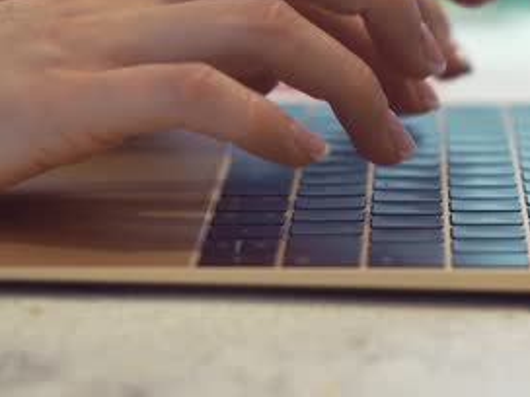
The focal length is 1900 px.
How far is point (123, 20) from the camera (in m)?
0.453
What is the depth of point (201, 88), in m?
0.433
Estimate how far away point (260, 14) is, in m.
0.447
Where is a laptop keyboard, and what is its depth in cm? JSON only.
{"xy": [439, 199], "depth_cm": 46.1}
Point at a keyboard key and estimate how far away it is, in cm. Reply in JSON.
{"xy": [406, 253], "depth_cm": 42.1}
